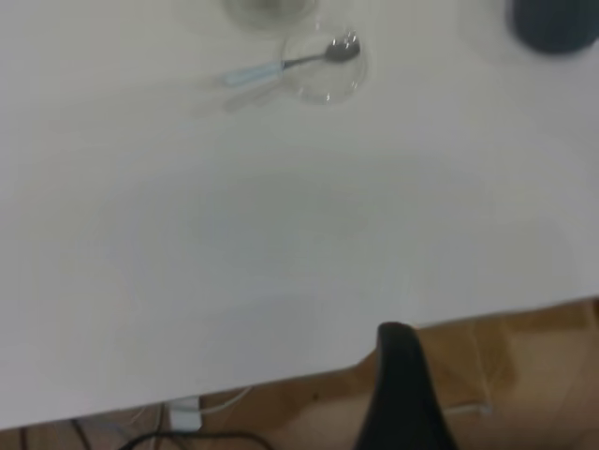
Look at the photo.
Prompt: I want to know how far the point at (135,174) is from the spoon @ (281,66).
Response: 17.7 centimeters

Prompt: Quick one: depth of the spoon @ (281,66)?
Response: 56.7 centimeters

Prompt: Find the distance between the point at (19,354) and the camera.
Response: 47.9 centimeters

